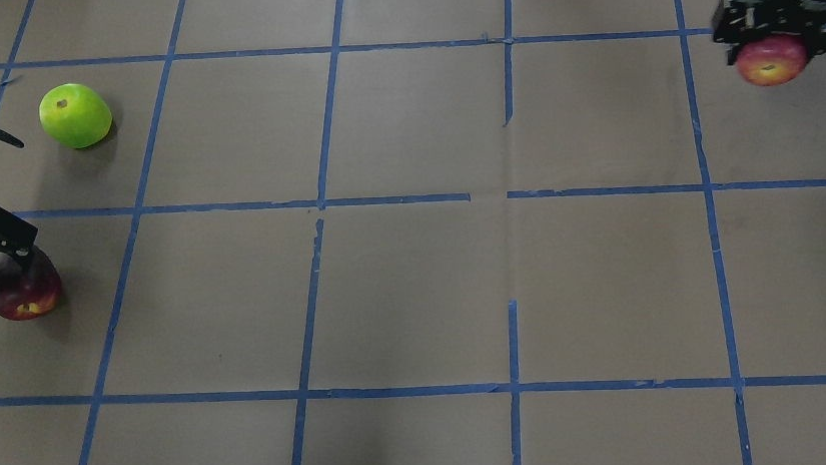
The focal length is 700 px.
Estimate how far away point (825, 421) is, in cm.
75.2
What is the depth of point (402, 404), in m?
0.783
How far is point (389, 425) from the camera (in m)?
0.776
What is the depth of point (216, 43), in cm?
100.9
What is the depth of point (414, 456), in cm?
76.3
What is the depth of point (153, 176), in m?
0.926
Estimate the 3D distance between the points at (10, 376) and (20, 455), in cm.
10.0
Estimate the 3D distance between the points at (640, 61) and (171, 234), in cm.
65.4
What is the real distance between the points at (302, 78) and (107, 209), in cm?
30.6
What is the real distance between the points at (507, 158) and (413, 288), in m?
0.207
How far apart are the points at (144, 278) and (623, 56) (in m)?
0.681
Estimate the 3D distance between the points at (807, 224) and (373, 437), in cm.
56.5
